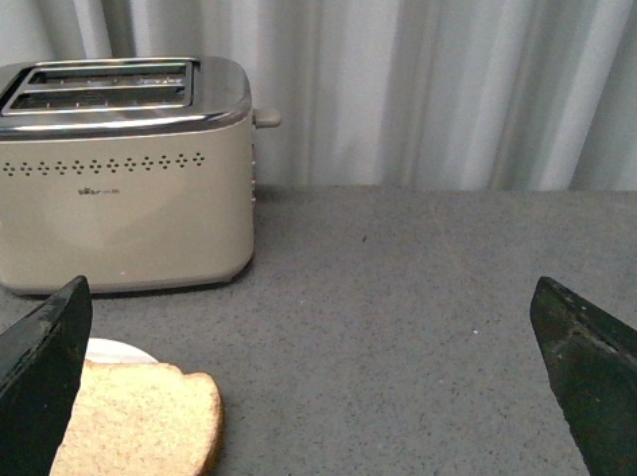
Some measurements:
Image vertical correction to aim the gripper at the bread at (x=146, y=420): Down
the bread at (x=146, y=420) left-right relation to gripper: Left
remaining stroke from the gripper tips to the bread at (x=146, y=420): 15 centimetres
